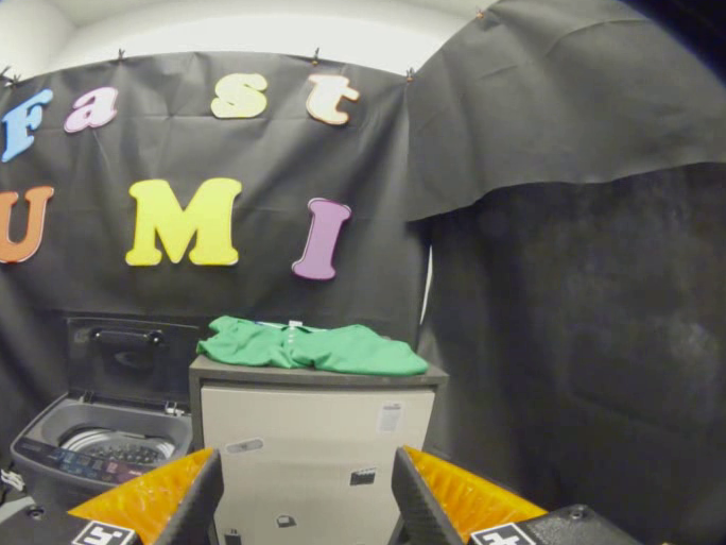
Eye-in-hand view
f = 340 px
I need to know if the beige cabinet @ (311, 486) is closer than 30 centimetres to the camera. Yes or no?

no

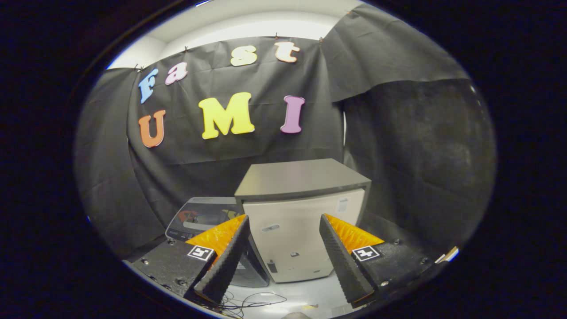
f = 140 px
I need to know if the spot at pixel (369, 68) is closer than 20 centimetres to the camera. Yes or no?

no

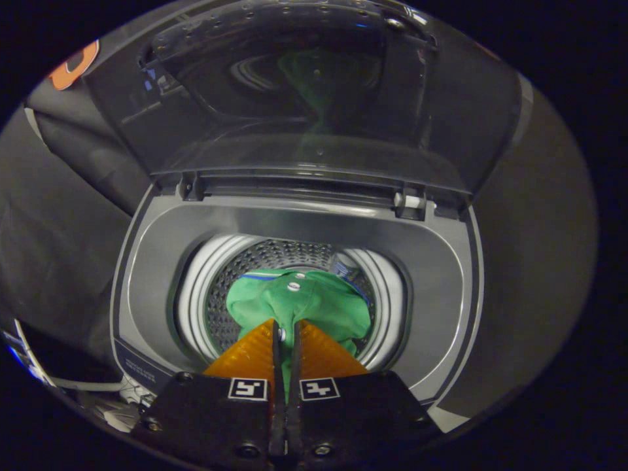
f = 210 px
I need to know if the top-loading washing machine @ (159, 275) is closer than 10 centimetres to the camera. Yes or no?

no

